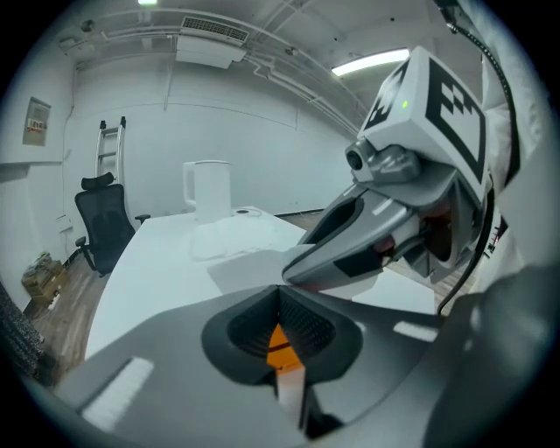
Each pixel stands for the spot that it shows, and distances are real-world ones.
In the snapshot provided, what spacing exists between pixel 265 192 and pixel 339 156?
2578 mm

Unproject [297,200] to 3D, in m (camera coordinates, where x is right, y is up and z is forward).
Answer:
(0.487, 0.525, 3.035)

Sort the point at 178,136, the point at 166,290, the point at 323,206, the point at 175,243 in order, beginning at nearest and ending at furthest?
the point at 166,290, the point at 175,243, the point at 178,136, the point at 323,206

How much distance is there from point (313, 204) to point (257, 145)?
2.01 metres

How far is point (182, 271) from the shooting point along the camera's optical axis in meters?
0.22

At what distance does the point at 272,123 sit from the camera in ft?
6.92

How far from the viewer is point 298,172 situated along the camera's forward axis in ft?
9.16

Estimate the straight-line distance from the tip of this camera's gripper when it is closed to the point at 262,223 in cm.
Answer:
36.9

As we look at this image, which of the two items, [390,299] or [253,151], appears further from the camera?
[253,151]

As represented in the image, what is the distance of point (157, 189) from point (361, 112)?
513.8 centimetres

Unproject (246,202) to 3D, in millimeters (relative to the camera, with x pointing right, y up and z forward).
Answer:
(-559, 378, 2354)

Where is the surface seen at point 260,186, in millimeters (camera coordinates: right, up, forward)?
(-312, 681, 2403)

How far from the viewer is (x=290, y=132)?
2.37 m

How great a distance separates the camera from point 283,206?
9.407ft

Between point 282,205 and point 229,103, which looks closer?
point 229,103

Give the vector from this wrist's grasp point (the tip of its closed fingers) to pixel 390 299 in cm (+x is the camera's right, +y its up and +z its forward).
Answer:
(24.0, -11.4, 10.1)

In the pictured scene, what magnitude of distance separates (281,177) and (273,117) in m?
1.16

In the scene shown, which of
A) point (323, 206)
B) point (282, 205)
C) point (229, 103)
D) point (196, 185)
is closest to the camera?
point (196, 185)

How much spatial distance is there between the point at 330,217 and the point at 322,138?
11.853 ft

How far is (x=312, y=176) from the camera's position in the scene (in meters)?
3.05

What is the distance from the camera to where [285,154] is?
2.47m

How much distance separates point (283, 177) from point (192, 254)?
2576 millimetres

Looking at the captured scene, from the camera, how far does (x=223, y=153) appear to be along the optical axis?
185.9 centimetres

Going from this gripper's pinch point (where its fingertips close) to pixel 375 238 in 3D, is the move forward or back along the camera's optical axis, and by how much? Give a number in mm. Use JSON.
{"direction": "back", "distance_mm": 45}

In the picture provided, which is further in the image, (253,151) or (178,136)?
(253,151)

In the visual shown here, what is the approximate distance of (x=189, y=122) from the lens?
1415 mm

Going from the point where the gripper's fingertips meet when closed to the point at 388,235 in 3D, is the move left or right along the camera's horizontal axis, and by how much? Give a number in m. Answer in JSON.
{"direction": "right", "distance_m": 0.057}
